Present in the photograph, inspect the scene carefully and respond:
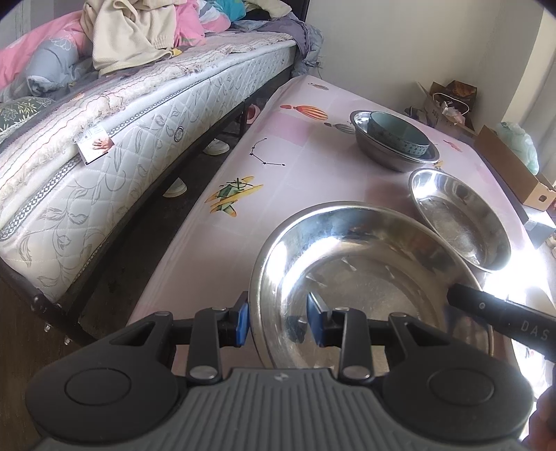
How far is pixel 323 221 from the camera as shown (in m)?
0.195

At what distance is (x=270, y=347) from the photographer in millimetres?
122

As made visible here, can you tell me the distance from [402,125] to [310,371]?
47.8 centimetres

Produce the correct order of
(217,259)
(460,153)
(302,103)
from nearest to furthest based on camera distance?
(217,259) → (302,103) → (460,153)

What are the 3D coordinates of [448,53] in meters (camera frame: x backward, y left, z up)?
(-1.222, -1.218, 1.319)

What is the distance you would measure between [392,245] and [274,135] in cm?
26.0

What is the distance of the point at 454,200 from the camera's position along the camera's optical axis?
1.168ft

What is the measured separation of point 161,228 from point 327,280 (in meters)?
0.780

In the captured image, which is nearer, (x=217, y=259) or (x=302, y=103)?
(x=217, y=259)

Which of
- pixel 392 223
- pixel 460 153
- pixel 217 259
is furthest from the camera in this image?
pixel 460 153

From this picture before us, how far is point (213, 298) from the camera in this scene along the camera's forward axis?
0.206 m

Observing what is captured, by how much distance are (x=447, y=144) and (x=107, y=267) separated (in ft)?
2.866

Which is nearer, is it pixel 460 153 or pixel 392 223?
pixel 392 223

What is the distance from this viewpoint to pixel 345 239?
0.682ft

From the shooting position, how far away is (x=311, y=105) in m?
0.497

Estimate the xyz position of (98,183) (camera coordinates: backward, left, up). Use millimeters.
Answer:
(-385, 334, 97)

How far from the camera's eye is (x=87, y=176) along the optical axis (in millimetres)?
350

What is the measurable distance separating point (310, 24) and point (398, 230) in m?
1.741

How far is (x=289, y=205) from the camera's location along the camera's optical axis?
28.9 cm

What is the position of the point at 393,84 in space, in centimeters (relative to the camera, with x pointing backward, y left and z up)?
(-156.0, -85.0, 113.1)

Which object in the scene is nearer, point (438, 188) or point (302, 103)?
point (438, 188)

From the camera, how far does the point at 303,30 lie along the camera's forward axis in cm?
123.4

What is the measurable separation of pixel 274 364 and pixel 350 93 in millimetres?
729
